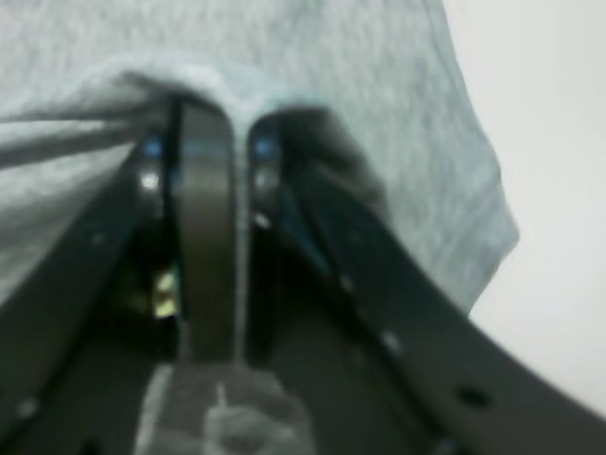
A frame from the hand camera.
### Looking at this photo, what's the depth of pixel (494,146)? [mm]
238 mm

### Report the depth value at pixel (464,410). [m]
0.060 m

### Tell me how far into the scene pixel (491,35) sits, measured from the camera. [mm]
248 mm

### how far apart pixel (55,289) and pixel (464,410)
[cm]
4.8 cm

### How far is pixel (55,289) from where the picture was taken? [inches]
2.9 in

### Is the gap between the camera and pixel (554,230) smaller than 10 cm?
No

